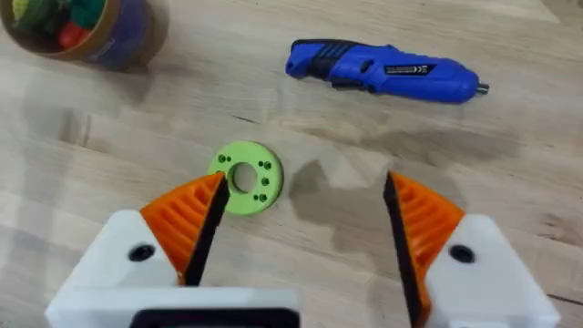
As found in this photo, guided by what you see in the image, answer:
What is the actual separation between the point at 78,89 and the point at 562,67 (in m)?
0.599

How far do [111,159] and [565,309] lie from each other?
0.567m

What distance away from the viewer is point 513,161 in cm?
36.5

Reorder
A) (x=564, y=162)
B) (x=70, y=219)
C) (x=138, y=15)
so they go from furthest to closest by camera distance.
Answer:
(x=70, y=219) → (x=138, y=15) → (x=564, y=162)

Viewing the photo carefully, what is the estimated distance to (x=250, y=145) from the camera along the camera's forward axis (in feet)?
1.304

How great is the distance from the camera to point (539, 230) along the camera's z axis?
359 millimetres

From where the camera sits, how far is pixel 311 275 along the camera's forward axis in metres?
0.401

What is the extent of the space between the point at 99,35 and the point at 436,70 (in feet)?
1.139

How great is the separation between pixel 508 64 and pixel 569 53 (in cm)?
6.1

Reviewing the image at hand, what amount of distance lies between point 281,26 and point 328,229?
0.838 ft

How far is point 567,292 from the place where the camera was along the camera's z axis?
353mm

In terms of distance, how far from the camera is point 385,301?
1.266 feet

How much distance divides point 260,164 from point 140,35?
218mm

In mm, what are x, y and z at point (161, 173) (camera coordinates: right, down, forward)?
(-176, 19, 438)

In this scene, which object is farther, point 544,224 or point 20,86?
point 20,86

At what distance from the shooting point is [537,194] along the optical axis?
1.181ft

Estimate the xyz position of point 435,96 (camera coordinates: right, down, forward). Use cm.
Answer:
(13.8, -6.2, 32.7)

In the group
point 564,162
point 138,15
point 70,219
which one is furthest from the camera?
point 70,219

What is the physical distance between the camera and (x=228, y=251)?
420 mm

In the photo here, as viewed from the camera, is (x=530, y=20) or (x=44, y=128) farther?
(x=44, y=128)

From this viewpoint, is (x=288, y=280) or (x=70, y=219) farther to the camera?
(x=70, y=219)

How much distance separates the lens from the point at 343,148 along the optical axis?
15.66 inches

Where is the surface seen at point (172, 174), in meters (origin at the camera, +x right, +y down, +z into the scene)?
(-0.160, 0.020, 0.435)
